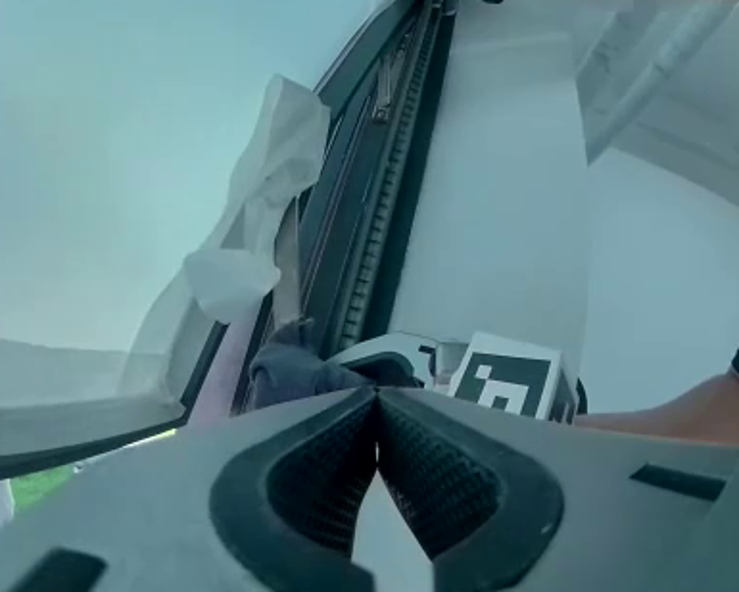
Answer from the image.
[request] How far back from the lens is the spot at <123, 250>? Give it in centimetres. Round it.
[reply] 19 centimetres
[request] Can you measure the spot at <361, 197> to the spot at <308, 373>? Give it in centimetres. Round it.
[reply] 21 centimetres
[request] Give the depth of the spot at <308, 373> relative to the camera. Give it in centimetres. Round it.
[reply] 23 centimetres
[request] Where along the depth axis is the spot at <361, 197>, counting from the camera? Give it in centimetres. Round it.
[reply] 33 centimetres
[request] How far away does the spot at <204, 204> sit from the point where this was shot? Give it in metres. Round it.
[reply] 0.25 metres
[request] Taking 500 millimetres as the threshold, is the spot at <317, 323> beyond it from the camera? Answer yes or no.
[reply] No
